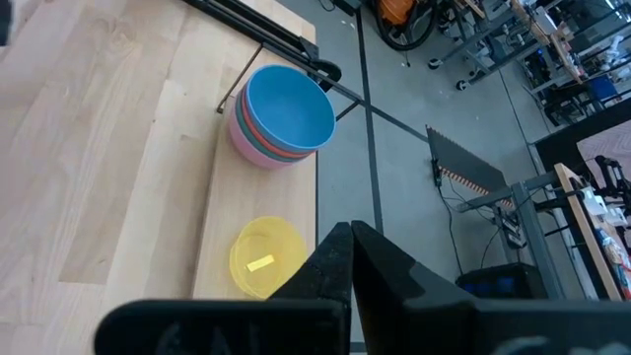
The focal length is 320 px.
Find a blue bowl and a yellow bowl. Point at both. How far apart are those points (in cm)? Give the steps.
Blue bowl: at (287, 106), depth ≈ 53.4 cm
Yellow bowl: at (263, 258), depth ≈ 48.5 cm
Gap across the image ≈ 24.5 cm
Depth gap = 53.4 - 48.5 = 4.9 cm
Total distance = √(gap across the image² + depth gap²) = √(24.5² + 4.9²) = 25.0 cm
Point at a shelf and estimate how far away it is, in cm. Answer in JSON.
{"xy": [213, 222], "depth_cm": 46.1}
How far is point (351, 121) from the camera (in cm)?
230.4
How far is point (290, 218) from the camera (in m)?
0.544
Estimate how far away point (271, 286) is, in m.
0.474
